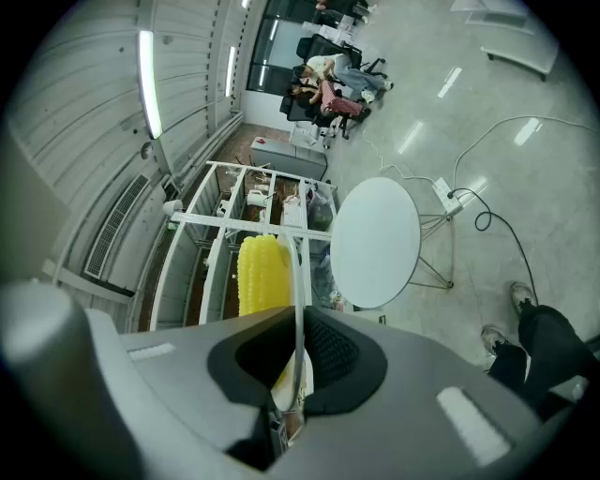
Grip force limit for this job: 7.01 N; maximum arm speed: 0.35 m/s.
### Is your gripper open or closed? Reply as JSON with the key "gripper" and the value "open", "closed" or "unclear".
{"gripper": "unclear"}

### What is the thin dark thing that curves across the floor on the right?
It is a dark cable lying on the floor.

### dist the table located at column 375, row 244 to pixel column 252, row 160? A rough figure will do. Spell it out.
two thousand six hundred eighty-eight millimetres

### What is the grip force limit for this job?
7.01 N

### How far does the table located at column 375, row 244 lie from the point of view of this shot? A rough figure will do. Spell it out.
four hundred forty-two millimetres

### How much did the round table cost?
I can't tell the round table's price from this photo.

